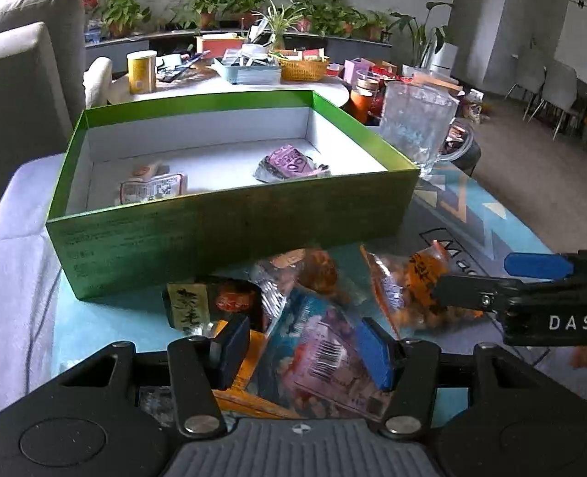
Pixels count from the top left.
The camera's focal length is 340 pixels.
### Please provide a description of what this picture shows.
A black gripper is positioned over several shiny wrapped packets on a table, beside a green box with a white interior that holds a few more packets, with potted plants and assorted items in the background.

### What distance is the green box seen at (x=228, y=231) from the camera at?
22cm

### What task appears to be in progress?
Apparently picking up packets, perhaps to box them.

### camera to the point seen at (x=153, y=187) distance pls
28cm

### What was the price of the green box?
The photo does not show that.

